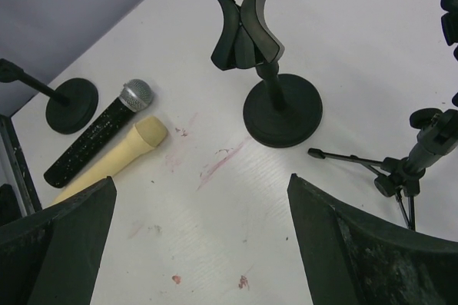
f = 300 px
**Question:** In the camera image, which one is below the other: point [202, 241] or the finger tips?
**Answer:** Point [202, 241]

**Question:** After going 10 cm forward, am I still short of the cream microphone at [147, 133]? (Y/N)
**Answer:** Y

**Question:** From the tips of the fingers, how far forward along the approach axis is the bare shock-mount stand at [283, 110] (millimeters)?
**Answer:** 221 mm

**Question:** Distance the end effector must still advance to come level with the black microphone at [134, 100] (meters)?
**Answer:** 0.286 m

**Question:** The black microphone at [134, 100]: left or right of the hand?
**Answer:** Left

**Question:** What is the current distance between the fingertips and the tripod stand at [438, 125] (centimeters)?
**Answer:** 15.3 cm

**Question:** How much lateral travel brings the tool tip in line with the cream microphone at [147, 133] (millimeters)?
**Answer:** 91 mm left

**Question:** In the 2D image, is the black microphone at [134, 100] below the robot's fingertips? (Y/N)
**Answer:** N

